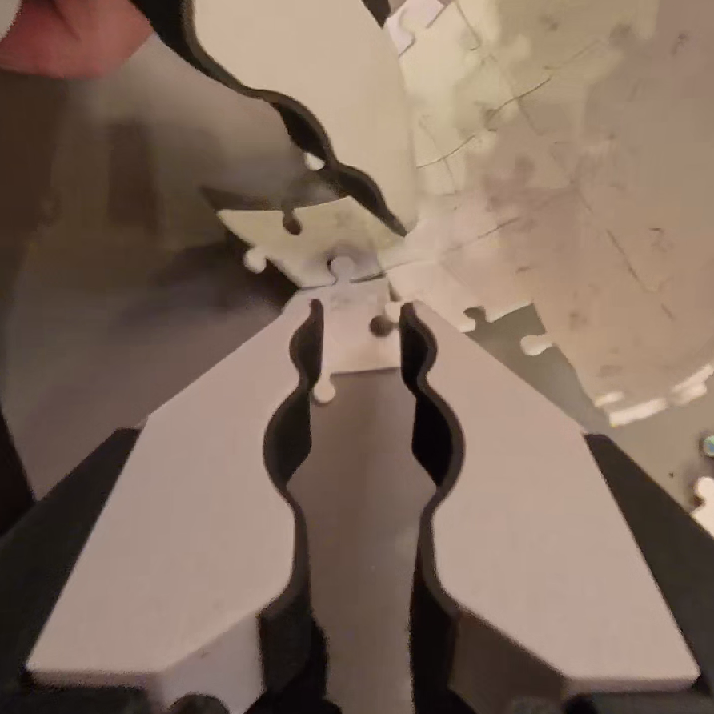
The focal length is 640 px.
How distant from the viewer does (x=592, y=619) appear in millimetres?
68

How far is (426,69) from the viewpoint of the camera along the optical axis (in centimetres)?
17.0

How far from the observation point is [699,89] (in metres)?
0.128

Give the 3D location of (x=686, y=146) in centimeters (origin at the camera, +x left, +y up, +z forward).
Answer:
(-6.8, 4.3, 13.2)

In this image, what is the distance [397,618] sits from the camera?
5.99 inches

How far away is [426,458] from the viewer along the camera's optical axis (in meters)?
0.111

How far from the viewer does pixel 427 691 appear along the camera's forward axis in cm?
14.9

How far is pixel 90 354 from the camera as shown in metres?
0.155

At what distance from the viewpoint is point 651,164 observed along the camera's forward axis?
0.456ft

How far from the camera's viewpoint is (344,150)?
0.134 meters
